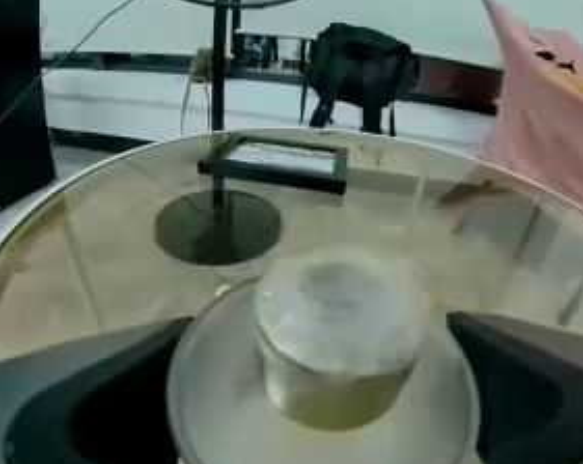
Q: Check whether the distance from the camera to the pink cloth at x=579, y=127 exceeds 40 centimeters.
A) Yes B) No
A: A)
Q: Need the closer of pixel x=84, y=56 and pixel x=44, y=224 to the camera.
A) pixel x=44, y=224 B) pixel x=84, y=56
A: A)
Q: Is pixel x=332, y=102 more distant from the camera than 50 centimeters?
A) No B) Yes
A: B)
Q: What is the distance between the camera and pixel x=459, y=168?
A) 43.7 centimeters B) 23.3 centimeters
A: A)
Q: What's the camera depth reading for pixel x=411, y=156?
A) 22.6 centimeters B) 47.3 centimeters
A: B)
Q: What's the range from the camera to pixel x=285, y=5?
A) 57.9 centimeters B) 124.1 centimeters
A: B)
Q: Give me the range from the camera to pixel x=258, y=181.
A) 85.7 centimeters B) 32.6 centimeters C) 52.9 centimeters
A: B)
